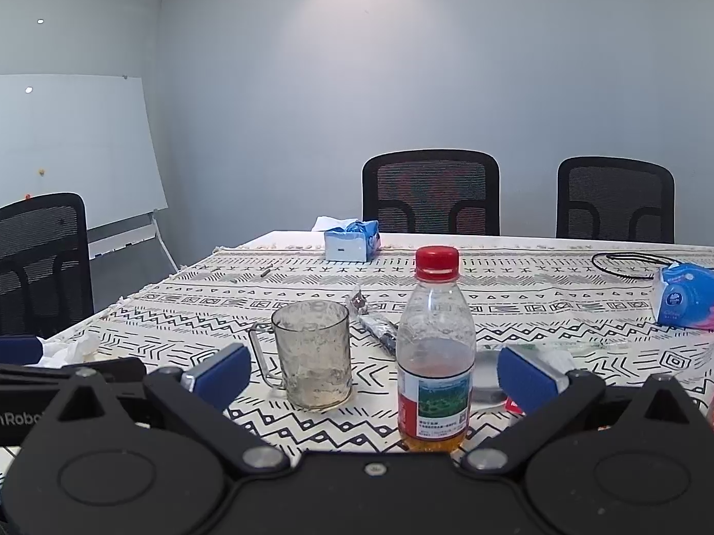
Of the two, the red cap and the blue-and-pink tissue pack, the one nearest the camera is the red cap.
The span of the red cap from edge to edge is 33 mm.
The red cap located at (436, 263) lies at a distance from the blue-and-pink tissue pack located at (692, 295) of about 478 mm.
